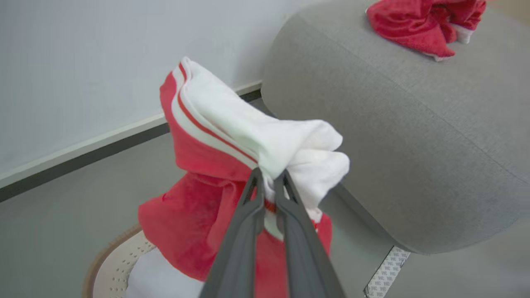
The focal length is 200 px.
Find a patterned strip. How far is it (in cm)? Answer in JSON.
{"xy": [385, 273], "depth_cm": 47.5}
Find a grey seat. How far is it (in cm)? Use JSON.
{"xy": [397, 124], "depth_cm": 32.0}
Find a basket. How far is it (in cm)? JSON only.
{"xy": [112, 265], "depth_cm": 29.0}
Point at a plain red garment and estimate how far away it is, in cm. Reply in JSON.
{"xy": [418, 22], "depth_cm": 32.0}
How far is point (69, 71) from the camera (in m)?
0.346
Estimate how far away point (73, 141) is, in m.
0.440
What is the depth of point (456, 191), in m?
0.289
